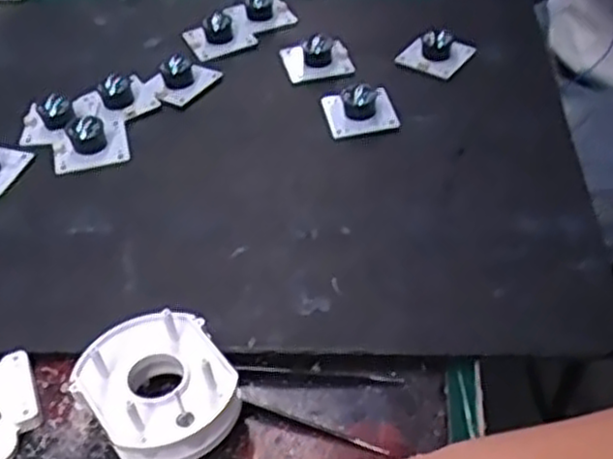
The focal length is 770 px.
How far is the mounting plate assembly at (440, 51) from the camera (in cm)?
53.7
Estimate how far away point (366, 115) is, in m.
0.479
